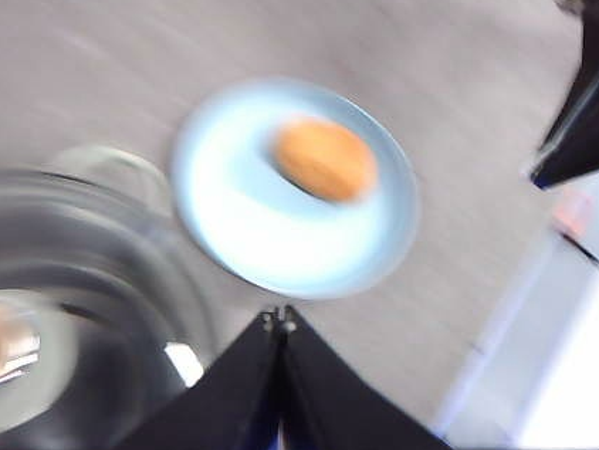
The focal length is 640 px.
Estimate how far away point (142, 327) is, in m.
0.410
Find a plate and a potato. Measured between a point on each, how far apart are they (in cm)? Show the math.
Plate: at (242, 212), depth ≈ 53.5 cm
Potato: at (325, 159), depth ≈ 53.3 cm
Difference across the image ≈ 8.2 cm
Depth difference = 53.5 − 53.3 = 0.2 cm
Distance = √(difference across the image² + depth difference²) = √(8.2² + 0.2²) = 8.2 cm
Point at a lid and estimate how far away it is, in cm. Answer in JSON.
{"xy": [0, 325], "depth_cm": 30.6}
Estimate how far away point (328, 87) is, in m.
0.602
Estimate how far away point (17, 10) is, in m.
0.588
